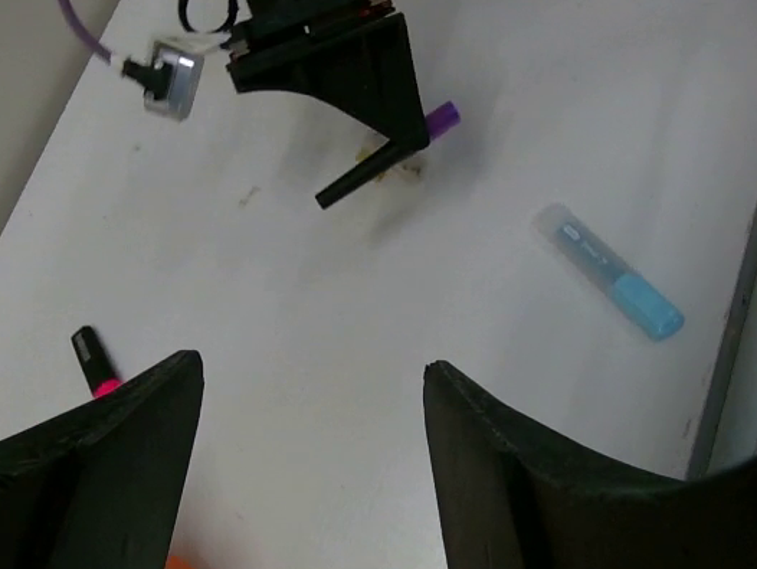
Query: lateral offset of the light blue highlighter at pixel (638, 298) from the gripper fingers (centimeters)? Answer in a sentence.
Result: The sideways correction needed to align the end effector with the light blue highlighter at pixel (638, 298) is 20.0 cm to the right.
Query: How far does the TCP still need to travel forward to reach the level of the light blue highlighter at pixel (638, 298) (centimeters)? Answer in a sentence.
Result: The axial distance from the jaws to the light blue highlighter at pixel (638, 298) is 15.2 cm.
